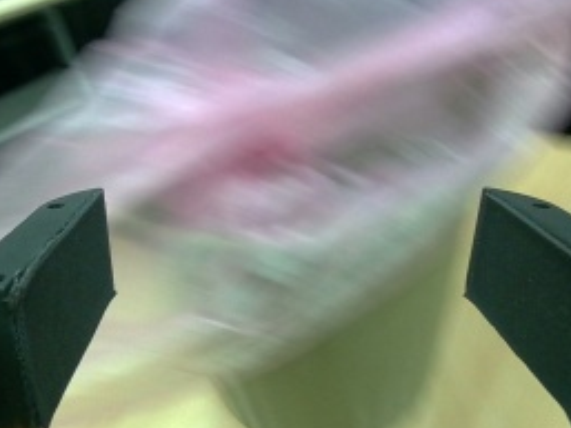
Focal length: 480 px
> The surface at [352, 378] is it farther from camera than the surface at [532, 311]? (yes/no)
Yes
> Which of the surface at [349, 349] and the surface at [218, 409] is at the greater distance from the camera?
surface at [218, 409]
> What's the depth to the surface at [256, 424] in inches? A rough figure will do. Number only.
12
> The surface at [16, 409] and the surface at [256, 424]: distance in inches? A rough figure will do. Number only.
11
